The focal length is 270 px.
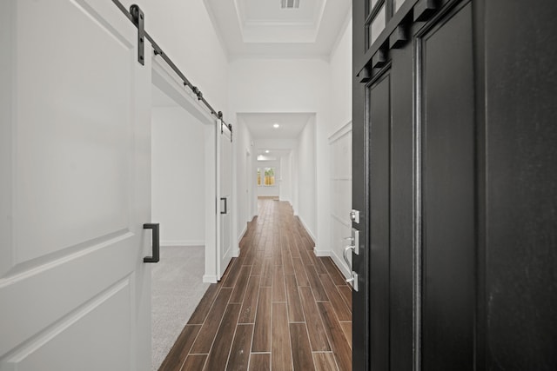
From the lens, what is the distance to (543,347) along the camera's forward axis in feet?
1.28

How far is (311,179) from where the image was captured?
5.56 meters

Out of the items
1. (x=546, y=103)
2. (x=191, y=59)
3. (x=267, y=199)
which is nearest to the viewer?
(x=546, y=103)

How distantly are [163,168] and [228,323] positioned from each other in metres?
3.78

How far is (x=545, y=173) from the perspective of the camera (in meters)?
0.40

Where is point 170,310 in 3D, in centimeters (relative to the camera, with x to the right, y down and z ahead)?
(-104, 120, 255)

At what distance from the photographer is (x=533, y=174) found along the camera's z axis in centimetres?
41

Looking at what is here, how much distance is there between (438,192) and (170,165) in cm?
526

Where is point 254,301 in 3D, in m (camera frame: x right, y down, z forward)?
(-0.25, 1.20, 2.74)

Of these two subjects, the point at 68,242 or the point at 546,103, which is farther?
the point at 68,242

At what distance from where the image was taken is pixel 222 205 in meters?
3.38

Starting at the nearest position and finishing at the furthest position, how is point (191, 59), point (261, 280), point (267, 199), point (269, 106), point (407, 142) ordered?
point (407, 142) < point (191, 59) < point (261, 280) < point (269, 106) < point (267, 199)

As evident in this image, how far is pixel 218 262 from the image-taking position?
130 inches

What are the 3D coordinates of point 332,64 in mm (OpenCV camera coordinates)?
(844, -1907, 4191)

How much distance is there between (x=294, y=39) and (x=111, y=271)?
3962 millimetres

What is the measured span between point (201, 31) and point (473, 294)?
3.04 metres

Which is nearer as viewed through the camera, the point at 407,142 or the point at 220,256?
the point at 407,142

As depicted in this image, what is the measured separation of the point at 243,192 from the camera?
5.83 meters

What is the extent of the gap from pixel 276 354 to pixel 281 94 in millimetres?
3677

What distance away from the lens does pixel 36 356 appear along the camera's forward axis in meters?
0.75

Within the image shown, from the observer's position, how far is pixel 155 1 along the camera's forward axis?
158cm

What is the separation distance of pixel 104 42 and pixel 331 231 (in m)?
3.92

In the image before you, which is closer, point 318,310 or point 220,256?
point 318,310
